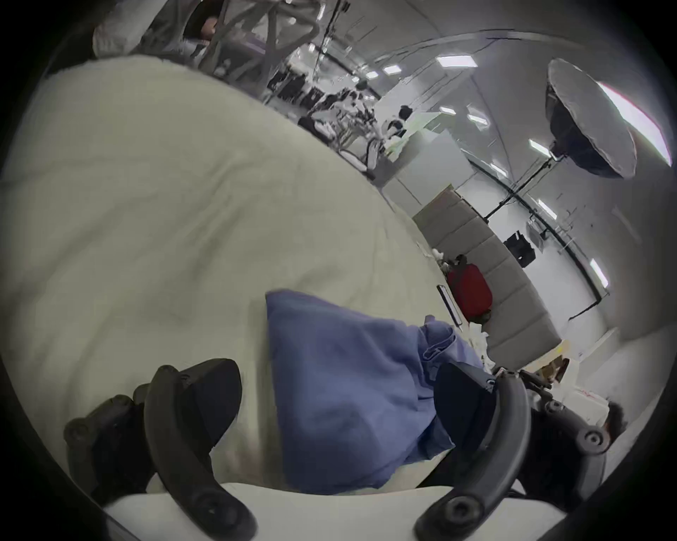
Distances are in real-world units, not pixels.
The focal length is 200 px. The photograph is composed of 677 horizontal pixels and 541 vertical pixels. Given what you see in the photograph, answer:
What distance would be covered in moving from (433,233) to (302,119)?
3.14m

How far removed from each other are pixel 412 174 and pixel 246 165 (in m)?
3.28

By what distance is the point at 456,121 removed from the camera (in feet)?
15.46

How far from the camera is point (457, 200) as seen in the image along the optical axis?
3.423ft

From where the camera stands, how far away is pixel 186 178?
0.15 m

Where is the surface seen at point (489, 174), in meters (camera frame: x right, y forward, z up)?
(5.471, 5.415, 3.522)

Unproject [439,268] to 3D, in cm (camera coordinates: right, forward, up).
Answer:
(49.1, 90.5, 1.3)

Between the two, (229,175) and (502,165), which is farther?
(502,165)

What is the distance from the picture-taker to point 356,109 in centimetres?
261.9

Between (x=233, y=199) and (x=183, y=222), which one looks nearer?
(x=183, y=222)

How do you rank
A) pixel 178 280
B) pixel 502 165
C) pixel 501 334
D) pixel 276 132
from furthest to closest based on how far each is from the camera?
pixel 502 165, pixel 501 334, pixel 276 132, pixel 178 280

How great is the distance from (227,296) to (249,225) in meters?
0.08

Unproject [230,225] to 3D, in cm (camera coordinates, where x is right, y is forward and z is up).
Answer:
(-9.8, 16.1, 4.1)

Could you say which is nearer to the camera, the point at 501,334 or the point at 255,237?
the point at 255,237

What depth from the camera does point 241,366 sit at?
0.10 m

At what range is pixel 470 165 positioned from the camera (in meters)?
2.65

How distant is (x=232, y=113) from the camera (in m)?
0.34

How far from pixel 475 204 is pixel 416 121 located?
13.043ft

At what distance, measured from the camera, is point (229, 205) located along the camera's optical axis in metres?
0.17

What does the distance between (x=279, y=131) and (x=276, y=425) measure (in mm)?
654

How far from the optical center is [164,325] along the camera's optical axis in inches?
3.19

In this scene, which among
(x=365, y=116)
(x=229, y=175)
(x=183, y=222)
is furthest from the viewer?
(x=365, y=116)

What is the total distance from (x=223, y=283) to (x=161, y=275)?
0.04 metres
